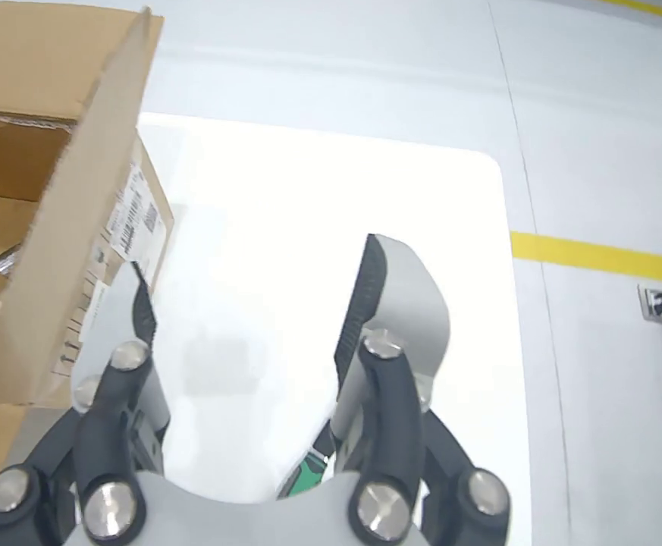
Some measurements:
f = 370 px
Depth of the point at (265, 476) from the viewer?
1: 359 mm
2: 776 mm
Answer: 1
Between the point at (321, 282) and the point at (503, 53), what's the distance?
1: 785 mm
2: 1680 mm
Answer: 2
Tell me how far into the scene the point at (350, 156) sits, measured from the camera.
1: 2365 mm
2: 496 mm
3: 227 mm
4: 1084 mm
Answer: 2
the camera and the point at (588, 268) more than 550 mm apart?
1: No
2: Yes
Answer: 2
